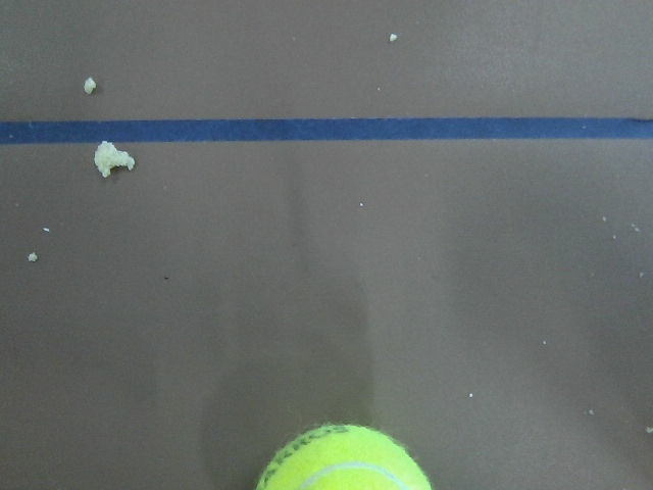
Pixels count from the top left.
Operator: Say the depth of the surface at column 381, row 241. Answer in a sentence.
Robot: Relative to the camera, the surface at column 381, row 241 sits at a depth of 21.2 centimetres.
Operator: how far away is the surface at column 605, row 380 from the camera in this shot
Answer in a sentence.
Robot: The picture puts the surface at column 605, row 380 at a depth of 21.3 centimetres.
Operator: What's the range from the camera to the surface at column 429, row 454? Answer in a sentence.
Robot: Judging by eye, the surface at column 429, row 454 is 20.6 centimetres from the camera.
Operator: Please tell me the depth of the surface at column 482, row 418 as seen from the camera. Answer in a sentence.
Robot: The camera sees the surface at column 482, row 418 at a depth of 20.8 centimetres.
